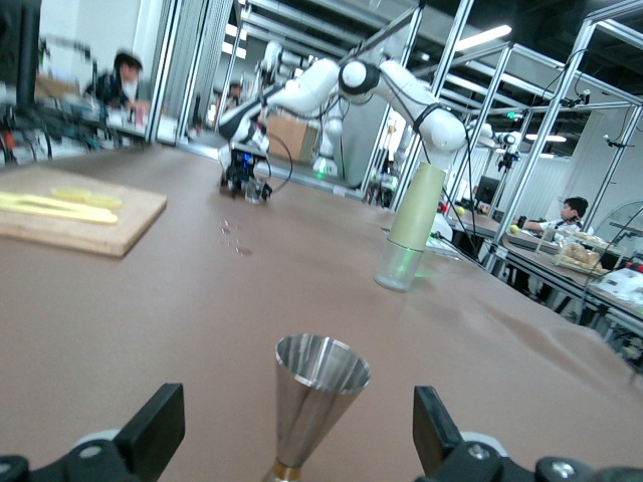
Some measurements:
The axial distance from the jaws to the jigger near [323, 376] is 2.8 centimeters.
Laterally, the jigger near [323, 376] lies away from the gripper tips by 0.9 centimeters right.
